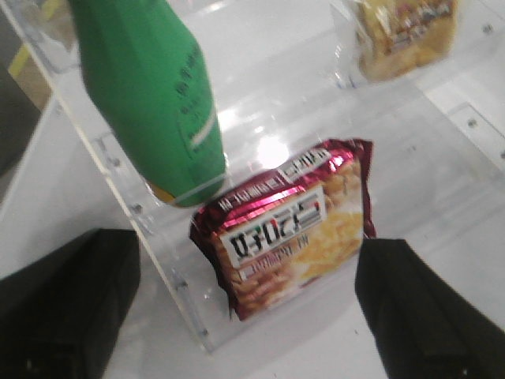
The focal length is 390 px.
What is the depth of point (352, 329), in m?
0.337
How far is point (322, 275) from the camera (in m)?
0.343
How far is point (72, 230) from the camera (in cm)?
39.7
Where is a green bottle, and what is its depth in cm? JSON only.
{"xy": [144, 73], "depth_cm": 18.3}
